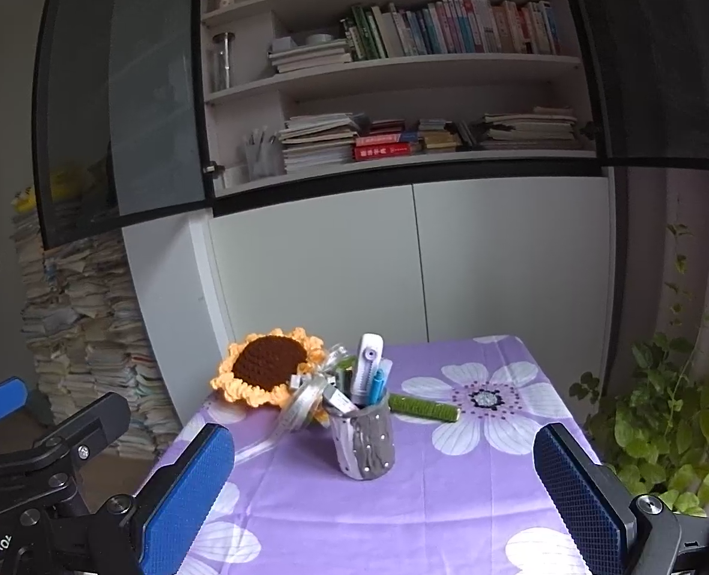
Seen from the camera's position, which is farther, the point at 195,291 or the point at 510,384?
the point at 195,291

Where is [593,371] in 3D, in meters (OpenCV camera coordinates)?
(0.692, 0.234, 0.893)

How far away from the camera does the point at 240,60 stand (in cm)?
84.0

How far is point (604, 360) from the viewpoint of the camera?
0.88 meters

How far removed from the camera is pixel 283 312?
933 mm

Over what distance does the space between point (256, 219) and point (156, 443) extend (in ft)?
3.01

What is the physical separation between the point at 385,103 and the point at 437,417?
963mm

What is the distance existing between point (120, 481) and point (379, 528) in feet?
4.18

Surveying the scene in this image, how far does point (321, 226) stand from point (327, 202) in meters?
0.06

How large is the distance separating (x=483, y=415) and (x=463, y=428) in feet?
0.13

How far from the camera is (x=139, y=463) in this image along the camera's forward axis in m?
1.15

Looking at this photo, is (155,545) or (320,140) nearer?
(155,545)

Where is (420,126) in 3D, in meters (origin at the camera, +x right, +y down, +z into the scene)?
(0.175, -0.450, 0.950)

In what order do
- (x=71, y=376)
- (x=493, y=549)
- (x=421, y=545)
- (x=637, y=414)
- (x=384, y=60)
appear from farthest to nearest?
(x=71, y=376)
(x=384, y=60)
(x=637, y=414)
(x=421, y=545)
(x=493, y=549)

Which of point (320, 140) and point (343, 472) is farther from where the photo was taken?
point (320, 140)

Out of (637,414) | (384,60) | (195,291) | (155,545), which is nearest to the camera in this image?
(155,545)

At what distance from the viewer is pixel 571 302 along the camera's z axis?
2.787 feet

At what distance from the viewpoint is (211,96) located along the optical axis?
82.2 cm

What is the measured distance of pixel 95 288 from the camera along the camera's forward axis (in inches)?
40.04

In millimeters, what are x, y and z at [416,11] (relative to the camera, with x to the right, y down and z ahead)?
(154, -791, 823)

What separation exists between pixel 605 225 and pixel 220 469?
3.251 feet

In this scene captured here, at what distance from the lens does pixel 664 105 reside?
483 mm

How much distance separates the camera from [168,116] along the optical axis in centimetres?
71.8
